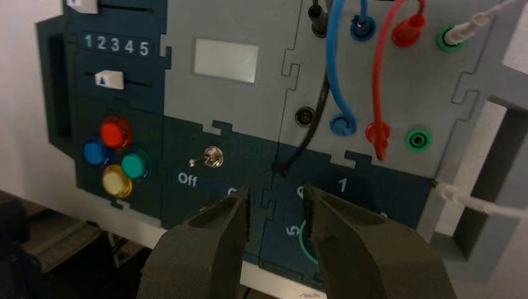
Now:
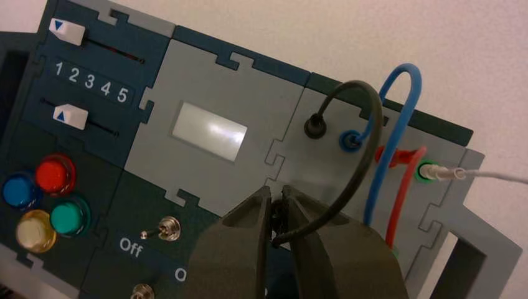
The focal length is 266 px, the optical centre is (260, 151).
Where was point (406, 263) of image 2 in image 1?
[442, 140]
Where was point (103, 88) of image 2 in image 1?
[127, 47]
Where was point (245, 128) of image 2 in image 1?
[257, 47]
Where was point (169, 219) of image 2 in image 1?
[211, 148]
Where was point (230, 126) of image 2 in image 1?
[242, 50]
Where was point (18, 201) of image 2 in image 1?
[96, 160]
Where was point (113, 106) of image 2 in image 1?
[139, 61]
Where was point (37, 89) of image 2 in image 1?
[79, 65]
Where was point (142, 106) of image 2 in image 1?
[162, 54]
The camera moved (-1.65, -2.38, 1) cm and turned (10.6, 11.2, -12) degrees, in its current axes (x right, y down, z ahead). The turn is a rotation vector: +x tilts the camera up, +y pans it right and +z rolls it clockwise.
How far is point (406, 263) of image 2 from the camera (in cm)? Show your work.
Match in image 1: (442, 140)
Lens distortion: small
Without the rotation = (442, 140) rotated by (-10.6, -11.2, 12) degrees = (371, 218)
Disparity in y = 218 - 263 = -45 px
Pixels from centre = 218 - 151 = 67 px
Depth = (focal length * move down - pixels from centre * move ahead) / disparity = (266 * (-2.38) - 67 * 1) / (-45) = (-633.08 - 67) / (-45) = -700.08 / (-45) = 15.6 cm
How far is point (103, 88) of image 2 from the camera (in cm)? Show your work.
Match in image 1: (127, 47)
Lens distortion: small
Without the rotation = (127, 47) rotated by (-10.6, -11.2, 12) degrees = (88, 60)
Disparity in y = 60 - 88 = -28 px
Pixels from centre = 60 - 151 = -91 px
Depth = (focal length * move down - pixels from centre * move ahead) / disparity = (266 * (-2.38) - (-91) * 1) / (-28) = (-633.08 - (-91)) / (-28) = -542.08 / (-28) = 19.4 cm
